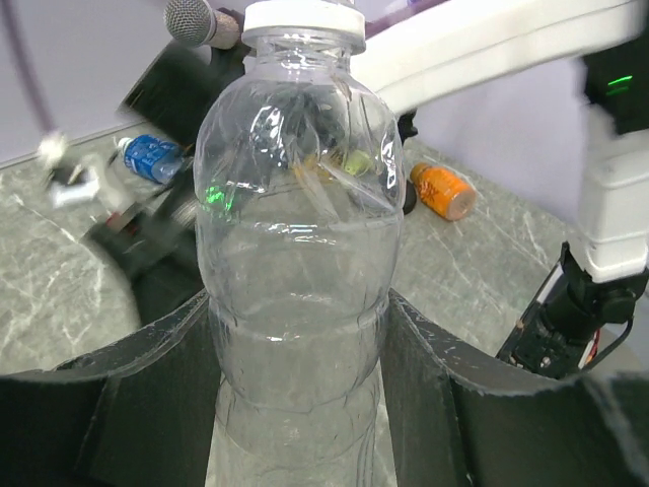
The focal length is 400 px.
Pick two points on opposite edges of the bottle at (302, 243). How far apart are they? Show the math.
True size ≈ 5.4 cm
Opposite edges: (198, 243), (398, 243)
Size in the image = 398 - 198 = 200 px
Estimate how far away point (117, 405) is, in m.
0.064
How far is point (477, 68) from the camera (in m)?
0.259
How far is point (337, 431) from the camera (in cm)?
11.1
